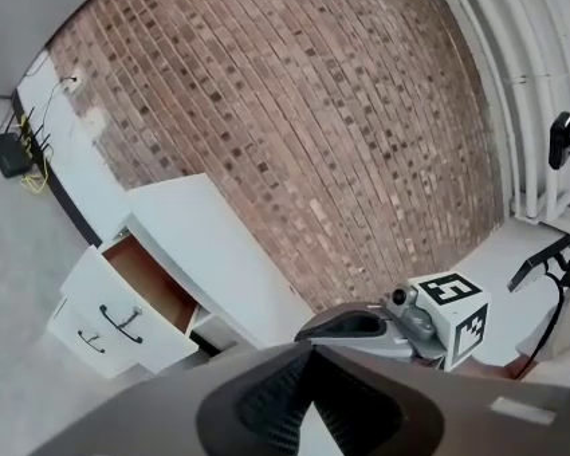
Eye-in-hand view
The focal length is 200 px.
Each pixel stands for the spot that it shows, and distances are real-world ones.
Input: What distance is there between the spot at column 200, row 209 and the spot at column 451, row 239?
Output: I get 1606 mm.
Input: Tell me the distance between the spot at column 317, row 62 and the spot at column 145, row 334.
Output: About 1199 mm, straight-line.
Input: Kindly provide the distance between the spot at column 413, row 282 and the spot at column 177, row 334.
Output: I get 460 mm.
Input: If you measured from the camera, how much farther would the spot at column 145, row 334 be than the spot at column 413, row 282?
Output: by 166 mm
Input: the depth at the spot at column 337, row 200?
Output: 1038 mm from the camera.
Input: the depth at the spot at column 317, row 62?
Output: Its depth is about 821 mm.
